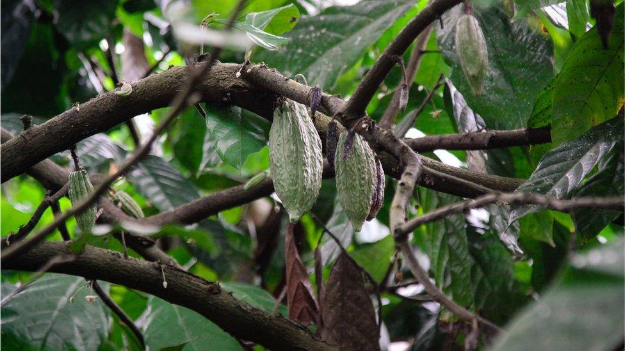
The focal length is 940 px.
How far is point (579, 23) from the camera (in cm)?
129.4
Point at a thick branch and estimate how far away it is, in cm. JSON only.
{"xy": [481, 140], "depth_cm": 133.6}
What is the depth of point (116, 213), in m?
1.525
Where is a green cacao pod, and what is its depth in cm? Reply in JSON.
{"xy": [294, 158], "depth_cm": 109.0}
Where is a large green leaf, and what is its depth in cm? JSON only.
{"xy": [504, 68], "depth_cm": 138.9}
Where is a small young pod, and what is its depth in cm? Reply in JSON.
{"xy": [79, 195], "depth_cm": 119.8}
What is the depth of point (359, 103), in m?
1.051
